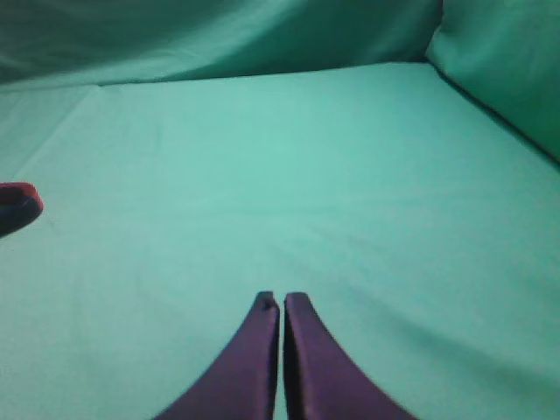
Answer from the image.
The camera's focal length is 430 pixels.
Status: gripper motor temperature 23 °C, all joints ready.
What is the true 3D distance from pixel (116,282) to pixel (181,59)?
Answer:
Roughly 16.2 inches.
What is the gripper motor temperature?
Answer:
23 °C
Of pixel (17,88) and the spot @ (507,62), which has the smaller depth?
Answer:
The spot @ (507,62).
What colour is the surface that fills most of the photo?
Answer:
Teal green
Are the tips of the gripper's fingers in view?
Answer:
Yes, two dark finger tips can be seen at the bottom of the photo.
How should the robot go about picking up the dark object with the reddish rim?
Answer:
Move left first to bring the whole object into view, then grip it gently.
